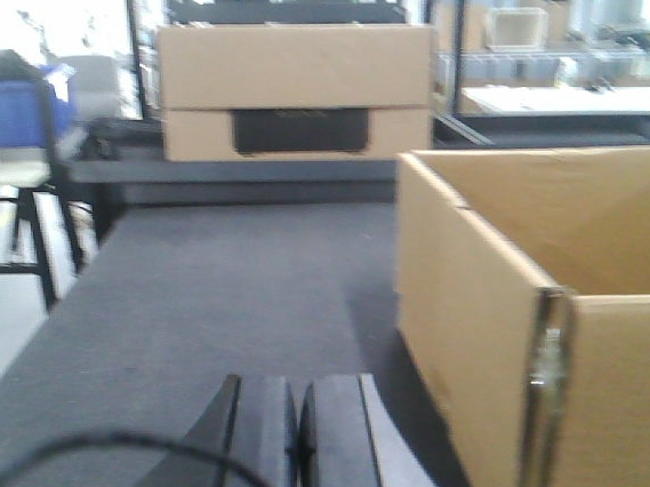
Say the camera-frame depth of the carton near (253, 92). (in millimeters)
1017mm

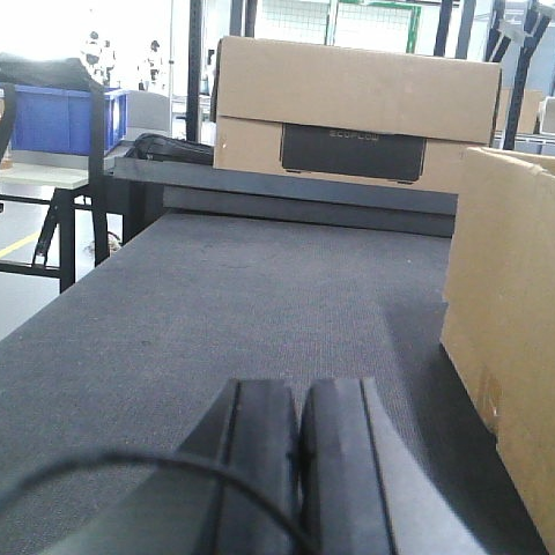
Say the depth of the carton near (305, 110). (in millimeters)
1006mm

